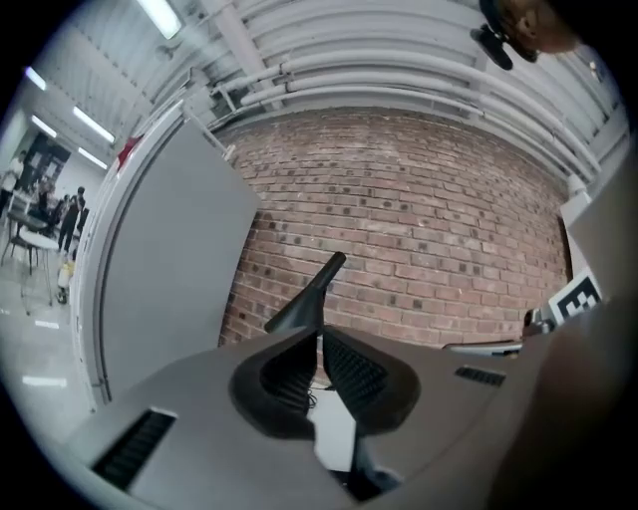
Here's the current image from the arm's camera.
Along the camera's viewing axis, the spot at <324, 149> is 82.0 cm out.
The direct distance between the spot at <433, 141> and the spot at <256, 344> works out to 123.7 cm.
The spot at <431, 243> has a depth from the camera of 55.6 cm.
Of the two, the spot at <256, 344> and the spot at <433, 141>, the one nearest the camera is the spot at <256, 344>.
The camera sees the spot at <274, 228> at a depth of 73.5 cm.
Looking through the camera, the spot at <254, 149> is about 98.6 cm away.
